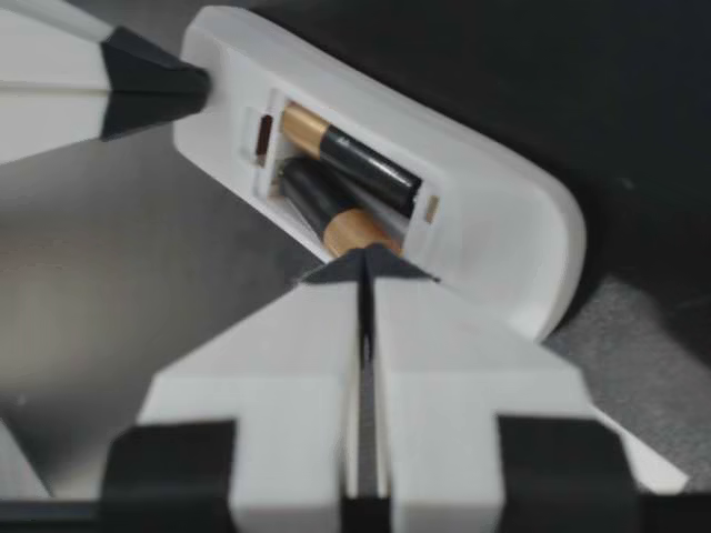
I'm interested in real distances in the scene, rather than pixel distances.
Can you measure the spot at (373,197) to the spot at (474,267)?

1.4 inches

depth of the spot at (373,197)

7.0 inches

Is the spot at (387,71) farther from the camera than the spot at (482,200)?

Yes

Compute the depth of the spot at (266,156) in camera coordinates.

7.9 inches

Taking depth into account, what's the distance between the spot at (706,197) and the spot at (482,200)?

1.7 inches

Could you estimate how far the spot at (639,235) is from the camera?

5.9 inches

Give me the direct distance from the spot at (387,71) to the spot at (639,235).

3.1 inches

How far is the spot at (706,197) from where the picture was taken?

5.4 inches

